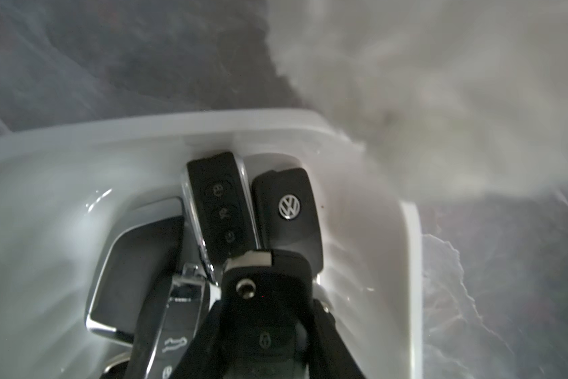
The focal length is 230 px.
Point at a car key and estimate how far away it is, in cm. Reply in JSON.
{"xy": [214, 178], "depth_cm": 11.4}
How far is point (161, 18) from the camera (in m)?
0.121
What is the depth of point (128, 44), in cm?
11.9
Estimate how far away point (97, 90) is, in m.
0.119
